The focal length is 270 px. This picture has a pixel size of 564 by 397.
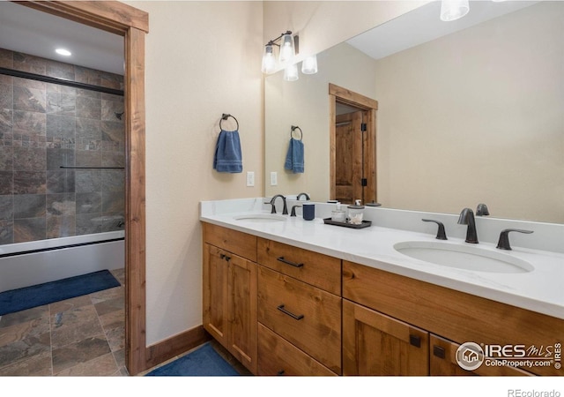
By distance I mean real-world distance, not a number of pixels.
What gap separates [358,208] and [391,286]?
708 mm

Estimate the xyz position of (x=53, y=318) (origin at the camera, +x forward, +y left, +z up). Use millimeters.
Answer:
(2146, 1836, -958)

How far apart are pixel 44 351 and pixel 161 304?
0.84m

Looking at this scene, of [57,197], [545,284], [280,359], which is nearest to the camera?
[545,284]

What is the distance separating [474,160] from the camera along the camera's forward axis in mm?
1186

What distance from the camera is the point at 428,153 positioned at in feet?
4.39

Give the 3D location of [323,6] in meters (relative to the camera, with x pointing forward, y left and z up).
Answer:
(1.74, -0.27, 1.24)

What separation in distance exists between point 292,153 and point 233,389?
5.32 ft

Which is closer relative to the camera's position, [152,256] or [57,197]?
[152,256]

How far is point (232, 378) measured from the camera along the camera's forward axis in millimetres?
769

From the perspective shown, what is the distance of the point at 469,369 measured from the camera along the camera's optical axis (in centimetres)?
70

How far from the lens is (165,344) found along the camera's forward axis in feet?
5.52

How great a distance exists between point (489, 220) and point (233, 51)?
75.4 inches

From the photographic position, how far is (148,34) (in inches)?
62.7

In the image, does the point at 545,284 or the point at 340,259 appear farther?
the point at 340,259

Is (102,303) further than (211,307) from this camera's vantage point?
Yes

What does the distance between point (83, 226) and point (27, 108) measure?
1.43m

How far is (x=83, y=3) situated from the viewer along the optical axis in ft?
4.50

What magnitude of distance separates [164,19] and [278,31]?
827mm

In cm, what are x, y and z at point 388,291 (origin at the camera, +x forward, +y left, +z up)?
(85, -34, -30)

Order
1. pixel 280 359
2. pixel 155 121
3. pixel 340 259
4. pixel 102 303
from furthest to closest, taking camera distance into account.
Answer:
pixel 102 303, pixel 155 121, pixel 280 359, pixel 340 259

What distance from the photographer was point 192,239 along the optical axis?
71.9 inches

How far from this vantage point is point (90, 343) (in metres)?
1.83
